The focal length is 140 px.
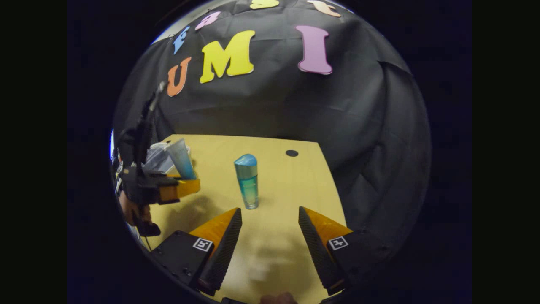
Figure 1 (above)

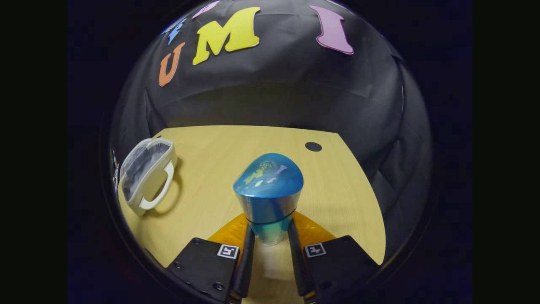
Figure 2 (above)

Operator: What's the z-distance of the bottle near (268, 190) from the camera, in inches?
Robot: 3.0
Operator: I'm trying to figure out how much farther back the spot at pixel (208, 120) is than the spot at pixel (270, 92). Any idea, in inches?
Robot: 5.5
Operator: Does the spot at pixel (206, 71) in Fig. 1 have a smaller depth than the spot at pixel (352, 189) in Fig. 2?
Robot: No
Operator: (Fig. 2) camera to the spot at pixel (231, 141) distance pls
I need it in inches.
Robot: 18.7
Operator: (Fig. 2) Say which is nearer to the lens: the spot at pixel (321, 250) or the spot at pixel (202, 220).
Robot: spot at pixel (321, 250)
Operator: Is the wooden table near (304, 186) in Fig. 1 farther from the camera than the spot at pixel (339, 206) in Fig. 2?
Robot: Yes
